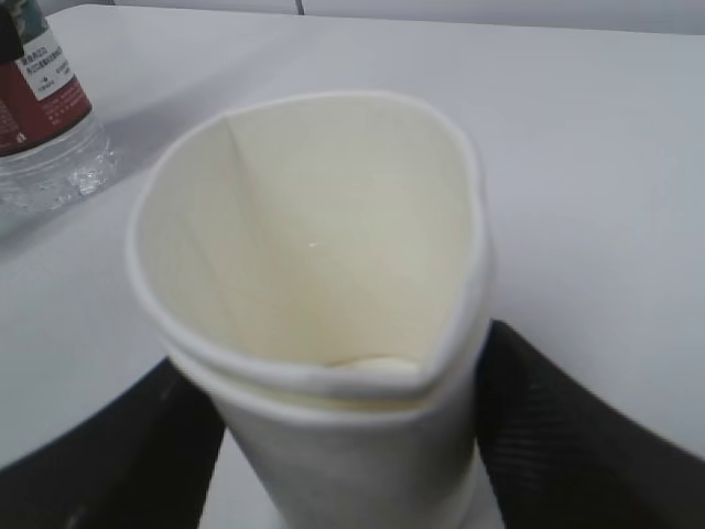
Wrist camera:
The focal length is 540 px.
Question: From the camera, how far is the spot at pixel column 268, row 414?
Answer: 3.2 inches

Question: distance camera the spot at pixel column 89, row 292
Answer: 9.2 inches

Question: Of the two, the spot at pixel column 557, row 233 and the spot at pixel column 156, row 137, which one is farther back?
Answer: The spot at pixel column 156, row 137

